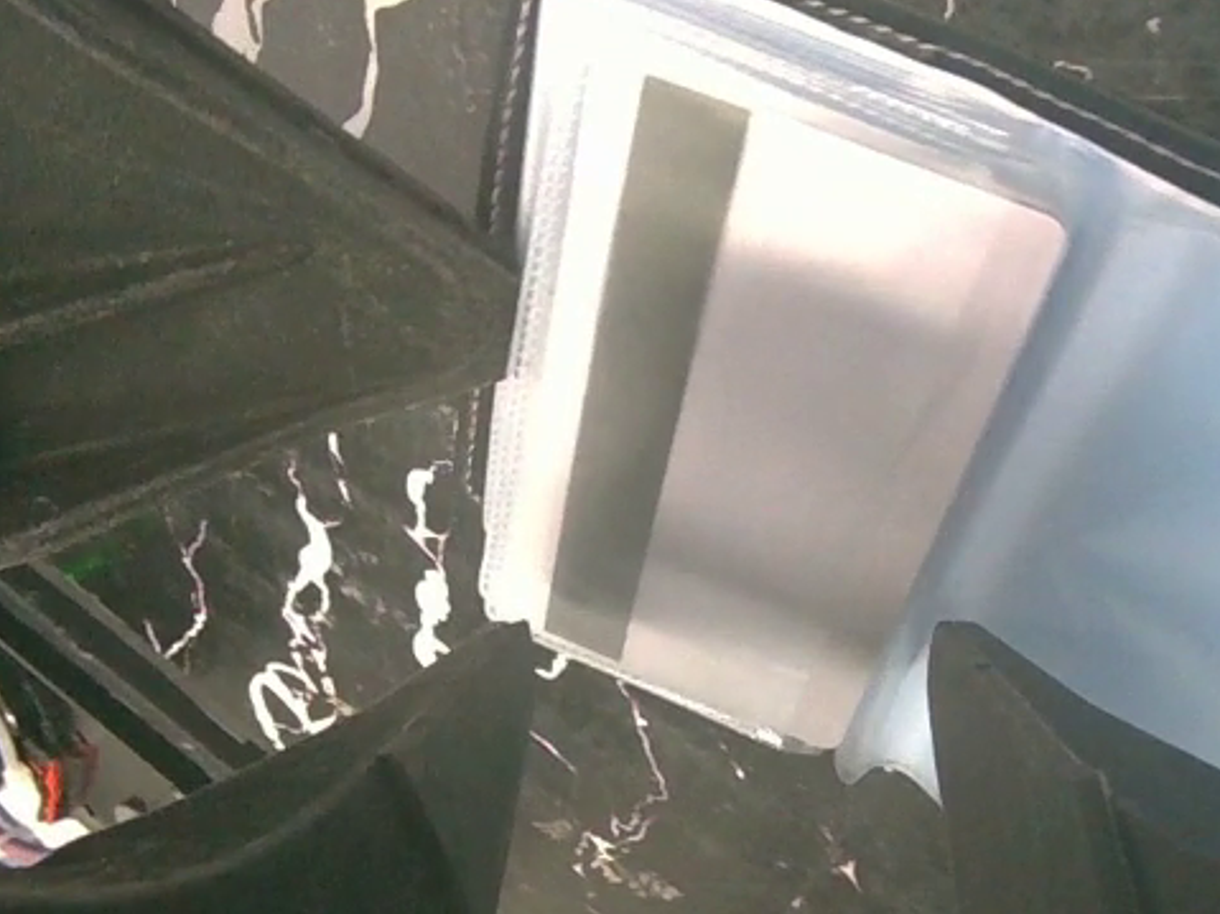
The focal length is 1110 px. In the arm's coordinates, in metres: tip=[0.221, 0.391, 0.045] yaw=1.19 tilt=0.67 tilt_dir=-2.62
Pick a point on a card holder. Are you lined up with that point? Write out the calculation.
Card holder: at (1111, 439)
Where the gripper would land if it went straight down: (770, 604)
Error right in the picture ≈ 0.042 m
Error up in the picture ≈ 0.033 m
Picture right, in the arm's axes = (cos(yaw), sin(yaw)) = (cos(1.19), sin(1.19)) = (0.372, 0.928)
Picture up, in the arm's axes = (-sin(yaw), cos(yaw)) = (-0.928, 0.372)
Move = error right × picture right + error up × picture up = 0.042 × (0.372, 0.928) + 0.033 × (-0.928, 0.372) = (-0.015, 0.051) m
Target = tip + move = (0.221, 0.391) + (-0.015, 0.051) = (0.206, 0.442) m
Distance to move = √((-0.015)² + 0.051²) = 0.053 m
Lined up (within 0.02 m)? 0.053 ≥ 0.02, so no
